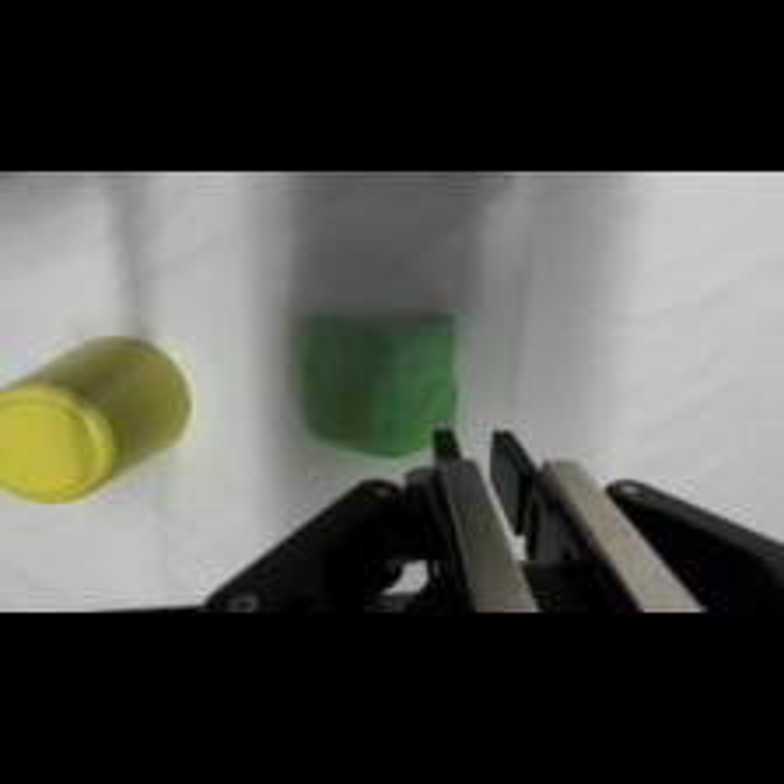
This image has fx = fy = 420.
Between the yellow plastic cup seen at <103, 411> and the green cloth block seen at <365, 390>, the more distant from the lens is the green cloth block.
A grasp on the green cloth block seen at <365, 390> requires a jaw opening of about 0.093m.
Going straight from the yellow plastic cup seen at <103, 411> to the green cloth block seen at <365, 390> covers 0.128m.
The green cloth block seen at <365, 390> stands 0.041m high.
